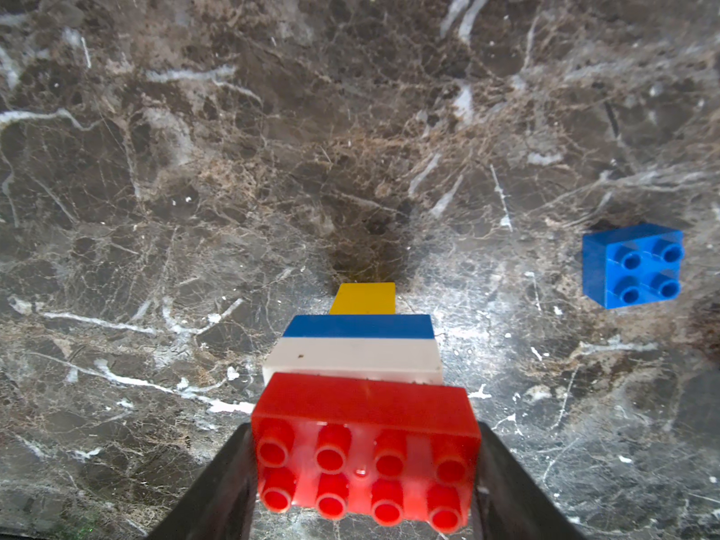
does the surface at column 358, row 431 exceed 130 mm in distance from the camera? no
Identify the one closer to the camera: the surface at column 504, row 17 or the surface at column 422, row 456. The surface at column 422, row 456 is closest.
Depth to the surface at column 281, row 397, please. The surface at column 281, row 397 sits about 91 mm away.
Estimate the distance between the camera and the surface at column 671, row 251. Estimated at 136 mm.
